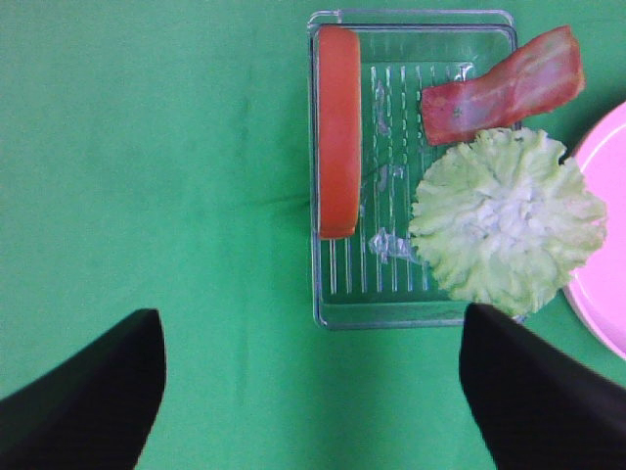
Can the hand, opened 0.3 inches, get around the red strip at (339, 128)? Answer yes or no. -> no
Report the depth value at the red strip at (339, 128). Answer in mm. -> The depth is 226 millimetres.
